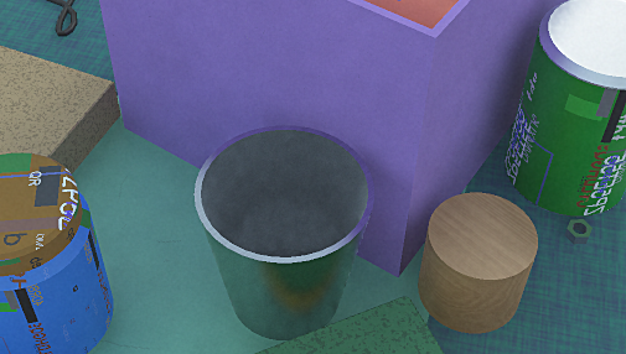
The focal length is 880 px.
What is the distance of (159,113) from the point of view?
1.701 feet

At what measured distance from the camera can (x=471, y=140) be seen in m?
0.487

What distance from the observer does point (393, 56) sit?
0.376 meters

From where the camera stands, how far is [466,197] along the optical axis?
45.7cm

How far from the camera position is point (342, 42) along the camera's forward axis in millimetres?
389

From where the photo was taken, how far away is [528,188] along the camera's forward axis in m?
0.511

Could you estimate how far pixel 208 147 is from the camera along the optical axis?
51.1 cm

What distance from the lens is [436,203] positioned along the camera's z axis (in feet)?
1.586

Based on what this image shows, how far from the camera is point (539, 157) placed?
49.0 centimetres
